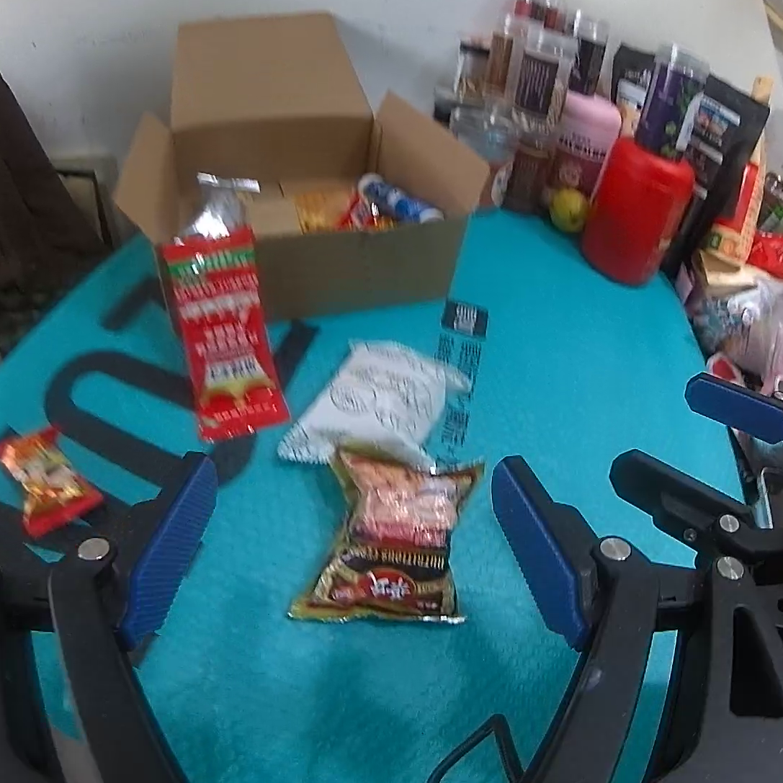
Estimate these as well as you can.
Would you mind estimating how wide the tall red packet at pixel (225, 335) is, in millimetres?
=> 55 mm
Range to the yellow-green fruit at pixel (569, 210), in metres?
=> 0.46 m
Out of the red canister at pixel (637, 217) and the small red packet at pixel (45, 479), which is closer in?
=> the small red packet
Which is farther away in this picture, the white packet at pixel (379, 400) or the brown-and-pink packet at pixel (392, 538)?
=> the white packet
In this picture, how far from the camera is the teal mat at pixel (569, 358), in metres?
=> 0.34 m
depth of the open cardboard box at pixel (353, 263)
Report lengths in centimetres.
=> 31 cm
